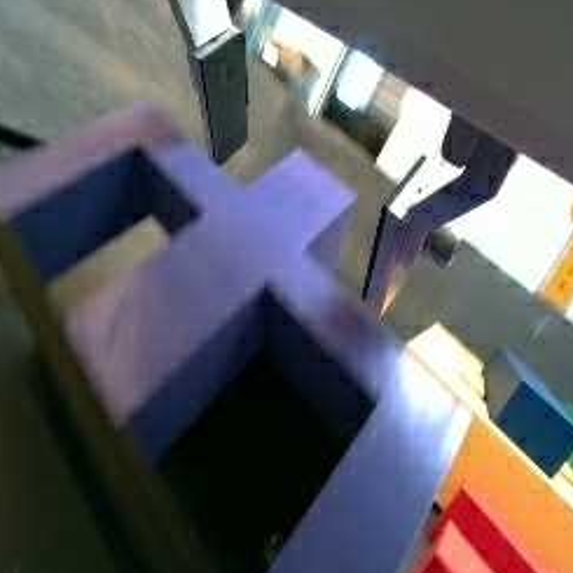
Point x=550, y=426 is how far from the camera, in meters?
0.217 m.

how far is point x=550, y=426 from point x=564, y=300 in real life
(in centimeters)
37.4 cm.

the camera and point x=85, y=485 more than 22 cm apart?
No.

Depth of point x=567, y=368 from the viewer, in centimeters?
45.9 cm.

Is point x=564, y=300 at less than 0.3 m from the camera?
No.

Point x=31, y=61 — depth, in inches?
9.4 in.

